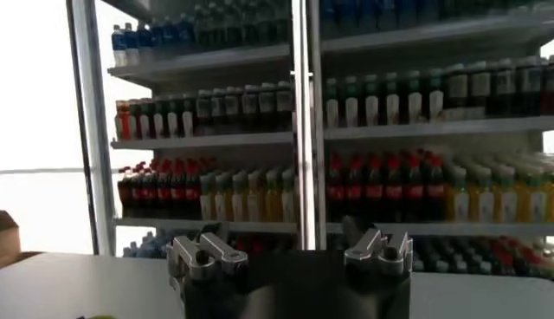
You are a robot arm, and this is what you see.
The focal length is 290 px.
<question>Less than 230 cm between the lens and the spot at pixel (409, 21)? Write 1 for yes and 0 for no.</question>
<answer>1</answer>
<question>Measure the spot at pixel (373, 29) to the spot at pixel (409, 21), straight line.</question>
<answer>13.0 cm</answer>
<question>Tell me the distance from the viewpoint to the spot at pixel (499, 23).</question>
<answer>90.6 cm</answer>
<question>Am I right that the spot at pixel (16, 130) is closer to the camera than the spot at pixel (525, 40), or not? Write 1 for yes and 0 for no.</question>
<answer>0</answer>
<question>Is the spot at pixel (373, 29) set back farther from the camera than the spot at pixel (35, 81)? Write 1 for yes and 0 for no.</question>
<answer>0</answer>
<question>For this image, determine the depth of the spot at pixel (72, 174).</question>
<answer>224.5 cm</answer>
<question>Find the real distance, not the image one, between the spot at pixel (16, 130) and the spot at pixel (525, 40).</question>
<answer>331.1 cm</answer>
